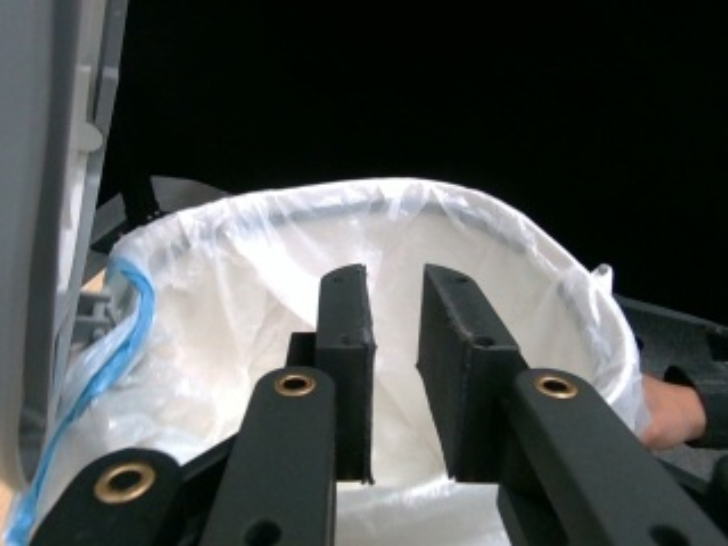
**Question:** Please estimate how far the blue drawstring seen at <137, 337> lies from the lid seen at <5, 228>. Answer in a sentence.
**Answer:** The direct distance between the blue drawstring seen at <137, 337> and the lid seen at <5, 228> works out to 12.3cm.

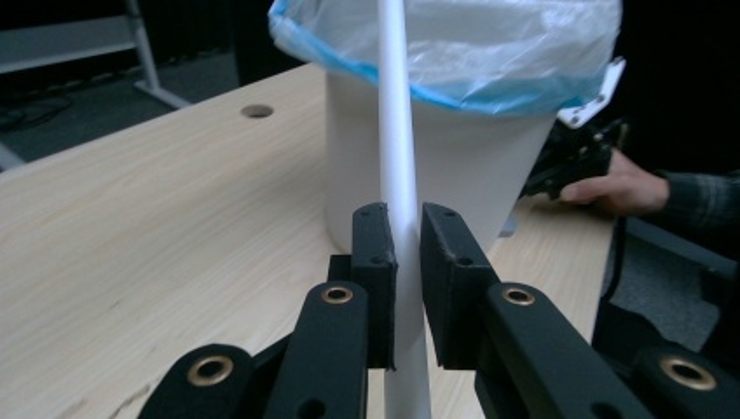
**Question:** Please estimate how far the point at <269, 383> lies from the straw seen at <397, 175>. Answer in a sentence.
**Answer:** The direct distance between the point at <269, 383> and the straw seen at <397, 175> works out to 7.8cm.

